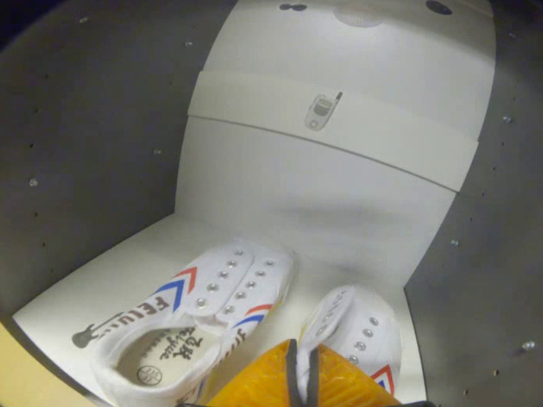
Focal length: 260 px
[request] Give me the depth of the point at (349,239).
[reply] 295 mm.
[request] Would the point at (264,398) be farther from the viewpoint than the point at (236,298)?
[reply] No.
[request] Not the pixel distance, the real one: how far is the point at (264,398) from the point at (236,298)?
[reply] 114 mm.
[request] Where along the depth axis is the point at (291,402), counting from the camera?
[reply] 66 mm.
